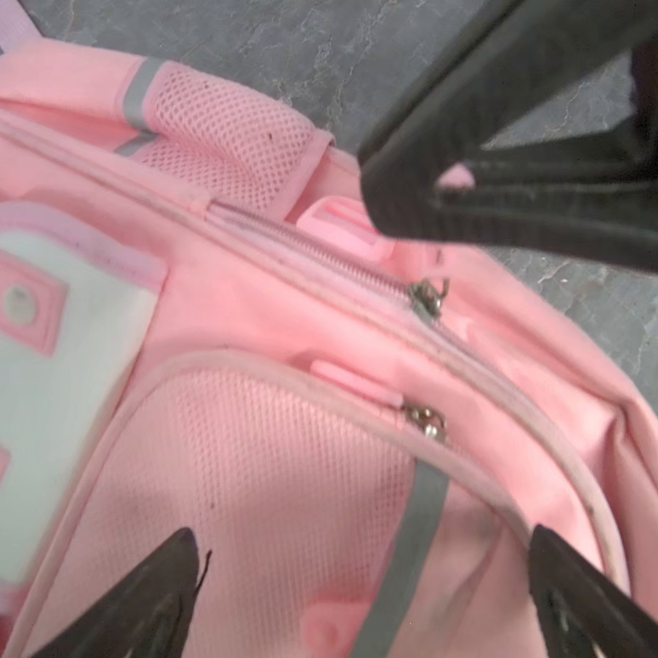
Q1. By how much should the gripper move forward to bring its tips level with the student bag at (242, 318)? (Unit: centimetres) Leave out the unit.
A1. 5.2

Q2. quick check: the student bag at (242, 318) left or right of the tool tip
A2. left

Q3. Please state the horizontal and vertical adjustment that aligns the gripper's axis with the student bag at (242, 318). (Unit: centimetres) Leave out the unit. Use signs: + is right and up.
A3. (-4.0, 3.7)

